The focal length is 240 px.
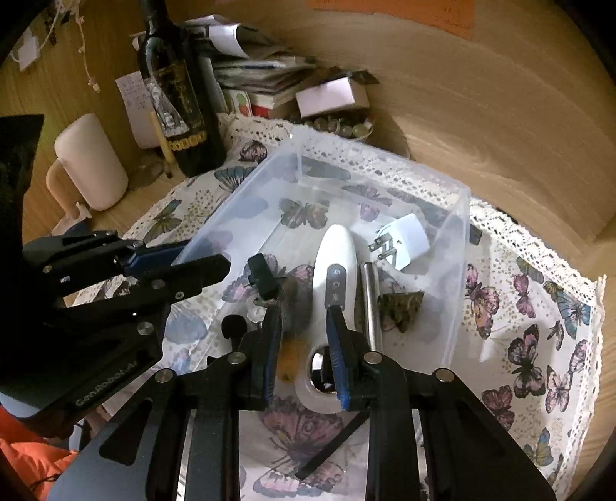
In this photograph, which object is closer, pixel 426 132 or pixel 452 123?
pixel 452 123

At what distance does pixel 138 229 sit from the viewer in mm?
239

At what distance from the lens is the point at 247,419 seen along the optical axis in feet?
0.45

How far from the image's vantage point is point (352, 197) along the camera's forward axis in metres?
0.25

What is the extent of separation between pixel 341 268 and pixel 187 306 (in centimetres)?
13.4

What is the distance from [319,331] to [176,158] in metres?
0.29

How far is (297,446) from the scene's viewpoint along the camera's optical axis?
0.13 metres

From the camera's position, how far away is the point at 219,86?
0.22 meters

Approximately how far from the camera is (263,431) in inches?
5.23

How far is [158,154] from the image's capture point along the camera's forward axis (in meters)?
0.34

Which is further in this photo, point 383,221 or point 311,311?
point 383,221

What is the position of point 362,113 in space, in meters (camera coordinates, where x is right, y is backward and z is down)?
(0.082, -0.272, -0.190)

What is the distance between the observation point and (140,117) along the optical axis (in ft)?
0.90

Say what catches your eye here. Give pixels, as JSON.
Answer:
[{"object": "bin", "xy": [385, 154]}, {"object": "pale mug", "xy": [92, 162]}]

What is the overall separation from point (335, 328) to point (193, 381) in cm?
6.1

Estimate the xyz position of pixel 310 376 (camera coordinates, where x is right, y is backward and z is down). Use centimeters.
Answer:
(0.5, -12.5, 7.0)

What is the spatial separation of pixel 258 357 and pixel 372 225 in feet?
0.60

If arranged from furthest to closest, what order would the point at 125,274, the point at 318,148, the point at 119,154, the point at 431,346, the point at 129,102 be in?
the point at 119,154 → the point at 129,102 → the point at 318,148 → the point at 431,346 → the point at 125,274
